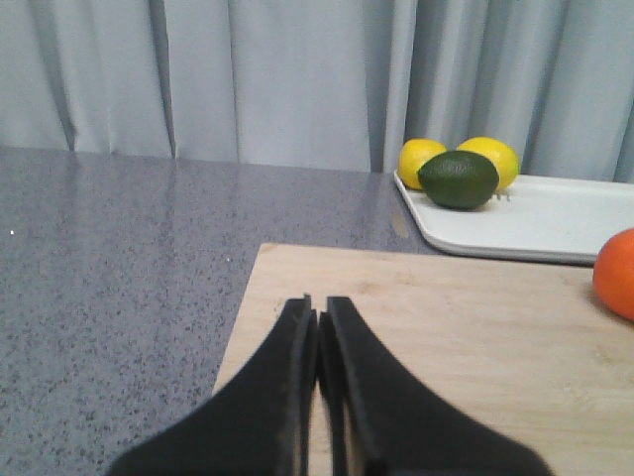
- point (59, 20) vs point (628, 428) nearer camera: Point (628, 428).
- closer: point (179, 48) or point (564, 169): Point (179, 48).
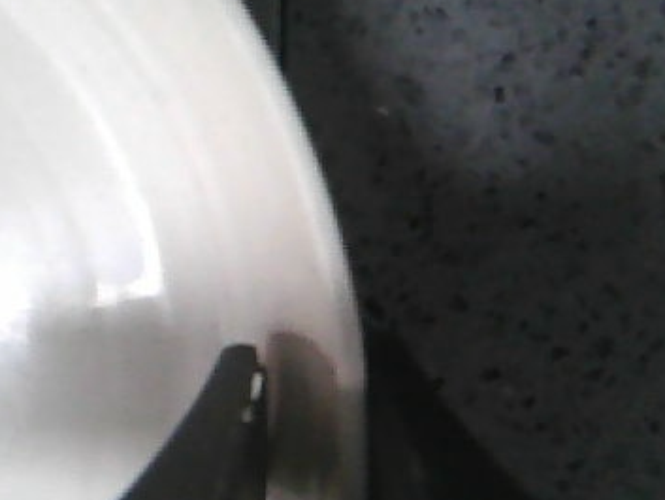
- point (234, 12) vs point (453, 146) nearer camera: Point (234, 12).
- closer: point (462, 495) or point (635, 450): Point (462, 495).
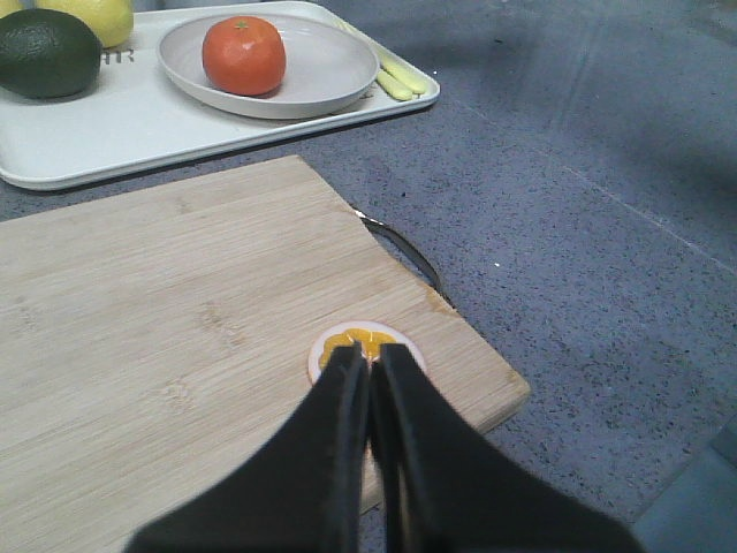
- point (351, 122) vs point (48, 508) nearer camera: Point (48, 508).
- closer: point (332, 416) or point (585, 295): Point (332, 416).
